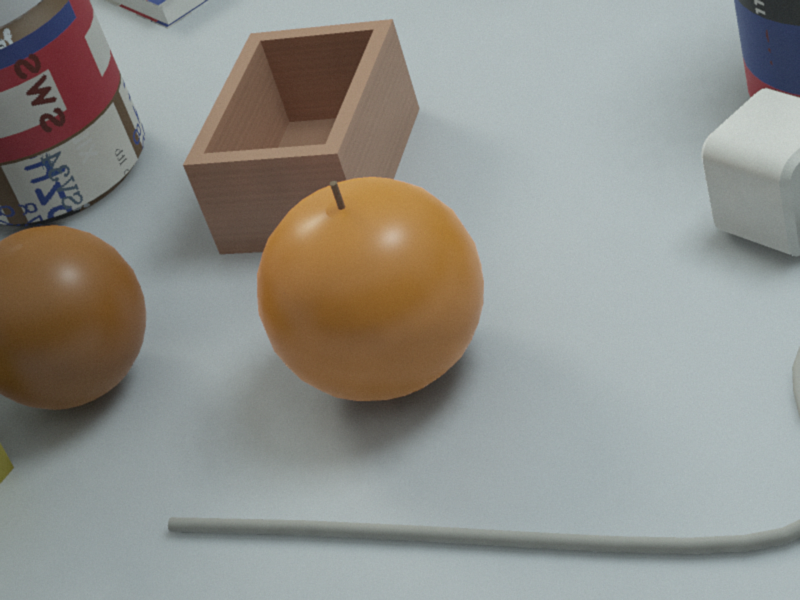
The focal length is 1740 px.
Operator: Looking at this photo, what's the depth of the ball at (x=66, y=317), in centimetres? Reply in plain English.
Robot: The z-distance from the camera to the ball at (x=66, y=317) is 60.2 cm.
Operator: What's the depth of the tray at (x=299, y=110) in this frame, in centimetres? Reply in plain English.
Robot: The camera sees the tray at (x=299, y=110) at a depth of 74.6 cm.
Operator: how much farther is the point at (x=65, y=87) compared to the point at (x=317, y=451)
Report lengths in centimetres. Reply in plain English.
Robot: The extra depth of the point at (x=65, y=87) over the point at (x=317, y=451) is 11.7 cm.
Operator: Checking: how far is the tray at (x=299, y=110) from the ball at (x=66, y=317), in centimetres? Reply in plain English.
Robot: The Euclidean distance from the tray at (x=299, y=110) to the ball at (x=66, y=317) measures 18.3 cm.
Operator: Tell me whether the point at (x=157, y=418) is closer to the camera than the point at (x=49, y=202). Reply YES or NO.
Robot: YES
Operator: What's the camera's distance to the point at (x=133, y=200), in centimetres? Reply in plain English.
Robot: The point at (x=133, y=200) is at a depth of 74.1 cm.
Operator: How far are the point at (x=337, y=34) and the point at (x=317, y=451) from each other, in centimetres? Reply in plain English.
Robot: distance from the point at (x=337, y=34) to the point at (x=317, y=451) is roughly 20.1 cm
